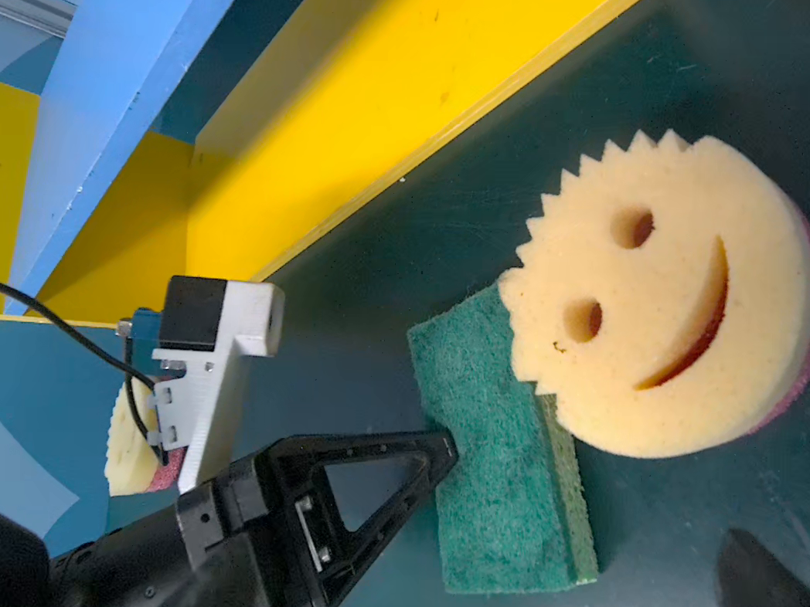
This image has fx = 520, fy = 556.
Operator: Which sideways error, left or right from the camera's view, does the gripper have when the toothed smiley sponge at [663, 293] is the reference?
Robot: left
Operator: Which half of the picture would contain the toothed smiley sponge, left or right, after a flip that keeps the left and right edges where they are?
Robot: right
